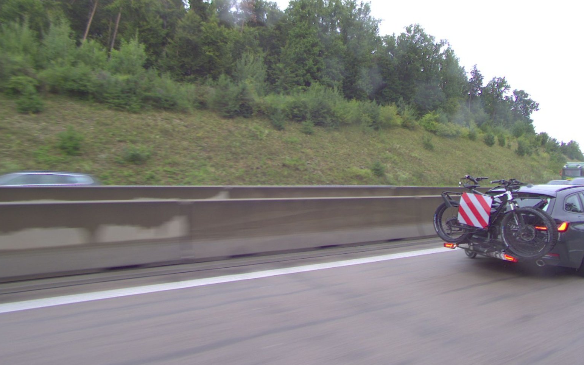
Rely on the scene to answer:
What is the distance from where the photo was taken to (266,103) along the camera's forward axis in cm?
4401

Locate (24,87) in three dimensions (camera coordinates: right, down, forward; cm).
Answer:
(-2104, -720, 2832)

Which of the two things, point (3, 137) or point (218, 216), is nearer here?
point (218, 216)

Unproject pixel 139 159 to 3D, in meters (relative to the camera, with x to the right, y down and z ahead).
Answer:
(-11.97, -1.73, 28.59)

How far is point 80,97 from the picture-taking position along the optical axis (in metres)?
32.8

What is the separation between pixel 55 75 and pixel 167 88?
973 cm

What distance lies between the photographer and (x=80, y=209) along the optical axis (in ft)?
17.8

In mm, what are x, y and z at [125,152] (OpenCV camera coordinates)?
(-12830, -2234, 28114)

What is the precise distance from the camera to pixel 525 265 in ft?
15.7

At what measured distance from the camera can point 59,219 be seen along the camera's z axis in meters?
5.31

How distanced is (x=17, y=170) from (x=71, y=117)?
25.2 ft

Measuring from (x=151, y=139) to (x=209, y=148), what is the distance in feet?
16.5

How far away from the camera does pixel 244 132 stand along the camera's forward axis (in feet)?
125

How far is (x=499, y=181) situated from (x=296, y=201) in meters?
3.83

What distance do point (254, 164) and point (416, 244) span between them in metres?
29.5

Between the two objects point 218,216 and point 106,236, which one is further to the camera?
point 218,216

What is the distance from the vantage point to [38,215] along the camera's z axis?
5.17 meters

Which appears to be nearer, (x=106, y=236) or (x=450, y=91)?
(x=450, y=91)

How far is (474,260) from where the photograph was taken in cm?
482

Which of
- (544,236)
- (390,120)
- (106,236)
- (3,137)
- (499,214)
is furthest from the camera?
(390,120)

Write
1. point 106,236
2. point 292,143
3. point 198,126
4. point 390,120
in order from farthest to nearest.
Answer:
point 390,120, point 292,143, point 198,126, point 106,236

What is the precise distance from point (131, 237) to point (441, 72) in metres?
5.07

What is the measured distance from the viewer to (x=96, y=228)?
219 inches
